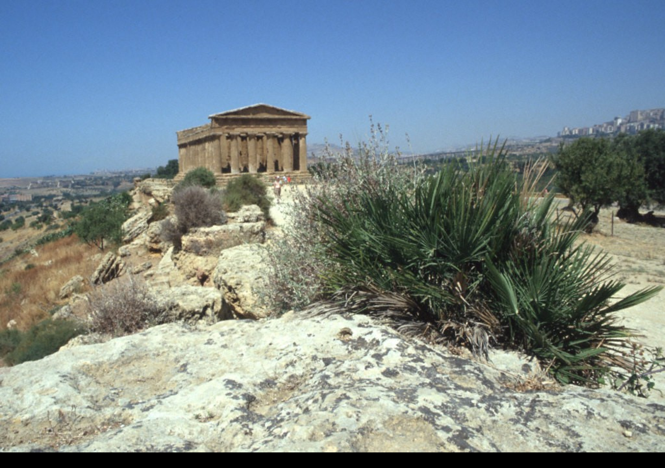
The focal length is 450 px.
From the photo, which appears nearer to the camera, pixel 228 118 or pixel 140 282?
pixel 140 282

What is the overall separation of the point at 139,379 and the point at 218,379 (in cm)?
60

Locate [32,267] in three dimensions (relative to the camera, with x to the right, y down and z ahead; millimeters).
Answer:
(-12594, 1410, 18812)

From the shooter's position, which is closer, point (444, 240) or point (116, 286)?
point (444, 240)

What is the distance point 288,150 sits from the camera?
37625 mm

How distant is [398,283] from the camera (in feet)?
10.9

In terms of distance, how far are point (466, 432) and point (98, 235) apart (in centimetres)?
1817

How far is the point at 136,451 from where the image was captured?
173 cm

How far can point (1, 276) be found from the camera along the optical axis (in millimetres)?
18422

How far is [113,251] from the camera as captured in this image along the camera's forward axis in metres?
15.8

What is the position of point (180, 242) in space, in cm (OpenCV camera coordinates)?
(-385, 21, 1134)

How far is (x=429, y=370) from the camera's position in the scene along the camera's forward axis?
2414mm

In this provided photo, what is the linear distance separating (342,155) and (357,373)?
2856mm

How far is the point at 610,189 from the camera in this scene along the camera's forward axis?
2258 centimetres

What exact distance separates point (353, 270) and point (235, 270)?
2.87 metres

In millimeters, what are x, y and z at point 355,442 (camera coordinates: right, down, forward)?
(85, 773, 1666)

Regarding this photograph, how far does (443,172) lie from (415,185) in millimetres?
251

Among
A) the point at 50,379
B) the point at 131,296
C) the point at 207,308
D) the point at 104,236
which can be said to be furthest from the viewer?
the point at 104,236

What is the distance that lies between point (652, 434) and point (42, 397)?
2.84 meters

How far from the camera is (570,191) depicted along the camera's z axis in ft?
78.6

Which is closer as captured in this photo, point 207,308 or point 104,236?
point 207,308

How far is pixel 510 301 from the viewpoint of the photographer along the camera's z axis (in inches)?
112

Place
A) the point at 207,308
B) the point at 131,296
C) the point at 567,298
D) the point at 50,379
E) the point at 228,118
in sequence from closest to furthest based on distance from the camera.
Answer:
the point at 50,379 < the point at 567,298 < the point at 131,296 < the point at 207,308 < the point at 228,118
